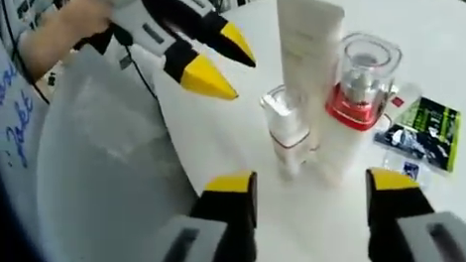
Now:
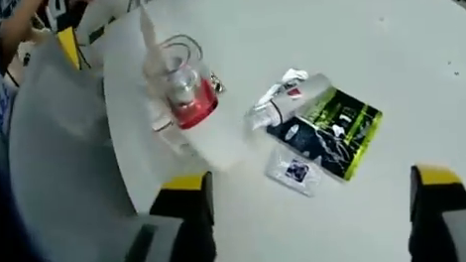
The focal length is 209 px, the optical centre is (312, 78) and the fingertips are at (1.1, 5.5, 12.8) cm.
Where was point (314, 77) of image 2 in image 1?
[407, 86]
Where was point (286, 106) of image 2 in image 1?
[393, 113]
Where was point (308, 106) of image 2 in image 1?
[404, 113]
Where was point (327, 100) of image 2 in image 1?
[417, 106]
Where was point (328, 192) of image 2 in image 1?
[439, 185]
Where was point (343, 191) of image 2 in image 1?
[449, 182]
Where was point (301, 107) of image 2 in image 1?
[402, 113]
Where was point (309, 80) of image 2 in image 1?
[403, 89]
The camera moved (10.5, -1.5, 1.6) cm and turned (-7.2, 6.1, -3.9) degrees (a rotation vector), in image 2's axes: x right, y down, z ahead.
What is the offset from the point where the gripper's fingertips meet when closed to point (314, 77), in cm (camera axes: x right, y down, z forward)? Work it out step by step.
In image 1: (407, 86)
Lens distortion: too large to triangulate
Depth ≈ 28.2 cm
Right of the camera = (x - centre x) * depth / focal length = (314 - 312) * 28.2 / 209 = 0.3 cm
Down from the camera = (y - centre y) * depth / focal length = (77 - 78) * 28.2 / 209 = -0.1 cm
Offset = (right, down, depth) - fingertips = (0.3, -0.1, 28.2) - (1.1, 5.5, 12.8) = (-0.8, -5.6, 15.4) cm
Between the fingers? no
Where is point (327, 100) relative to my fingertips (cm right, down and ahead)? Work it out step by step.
In image 1: (417, 106)
Lens distortion: too large to triangulate
Depth ≈ 29.5 cm
Right of the camera = (x - centre x) * depth / focal length = (327 - 312) * 29.5 / 209 = 2.1 cm
Down from the camera = (y - centre y) * depth / focal length = (100 - 78) * 29.5 / 209 = 3.1 cm
Offset = (right, down, depth) - fingertips = (2.1, 3.1, 29.5) - (1.1, 5.5, 12.8) = (1.0, -2.4, 16.7) cm
Between the fingers? no
